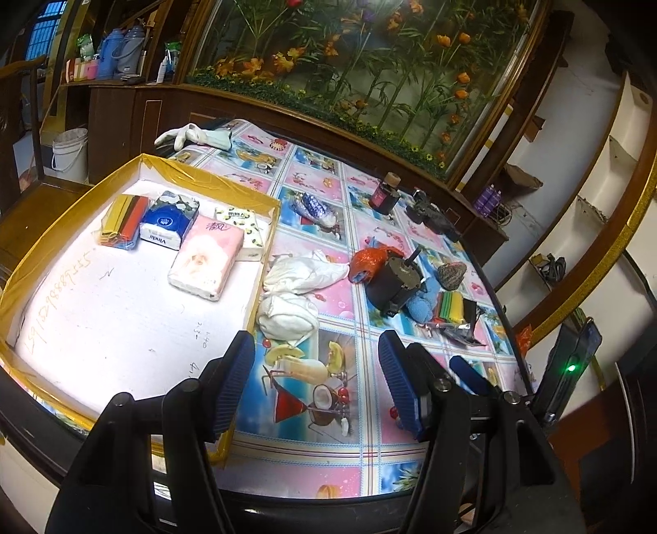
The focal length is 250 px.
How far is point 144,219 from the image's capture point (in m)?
0.230

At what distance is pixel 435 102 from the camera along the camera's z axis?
1153 mm

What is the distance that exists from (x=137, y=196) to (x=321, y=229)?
284 mm

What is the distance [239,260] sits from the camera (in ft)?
0.929

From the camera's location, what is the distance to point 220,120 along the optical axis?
24.40 inches

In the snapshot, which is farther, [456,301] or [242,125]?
[242,125]

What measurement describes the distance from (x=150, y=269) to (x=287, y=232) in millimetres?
204

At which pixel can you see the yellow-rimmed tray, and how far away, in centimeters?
(271, 230), 29.6 centimeters

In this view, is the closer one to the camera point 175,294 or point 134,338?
point 134,338

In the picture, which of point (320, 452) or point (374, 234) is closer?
point (320, 452)

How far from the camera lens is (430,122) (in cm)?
125.3

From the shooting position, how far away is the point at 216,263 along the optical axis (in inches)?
8.87

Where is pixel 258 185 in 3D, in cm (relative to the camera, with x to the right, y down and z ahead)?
(-10.3, -15.3, 43.3)

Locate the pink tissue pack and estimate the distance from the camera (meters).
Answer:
(206,257), 0.224 meters

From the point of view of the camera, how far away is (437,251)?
0.560m

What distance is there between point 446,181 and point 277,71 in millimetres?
1229

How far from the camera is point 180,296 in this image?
220mm

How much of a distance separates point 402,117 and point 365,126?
0.248m

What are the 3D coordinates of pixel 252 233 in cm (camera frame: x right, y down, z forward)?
(-7.4, -4.2, 28.9)
